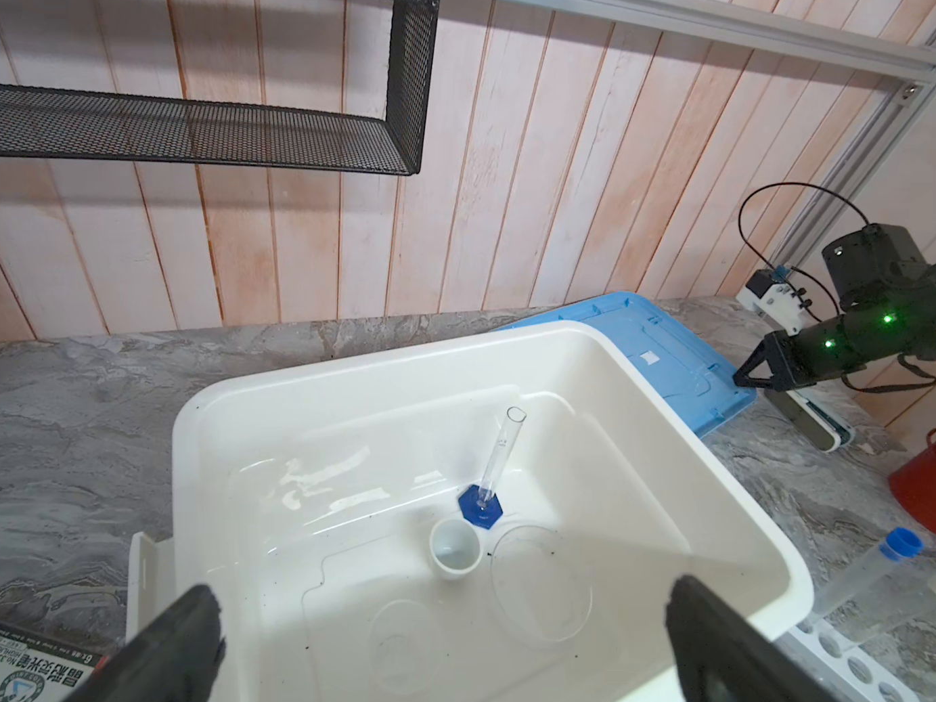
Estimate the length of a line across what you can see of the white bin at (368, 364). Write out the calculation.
Actual span: about 34.4 cm
Opposite edges: (172, 529), (780, 529)
Span in pixels = 780 - 172 = 608 px
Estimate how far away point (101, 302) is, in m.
0.497
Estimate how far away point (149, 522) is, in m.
0.388
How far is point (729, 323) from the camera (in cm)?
77.1
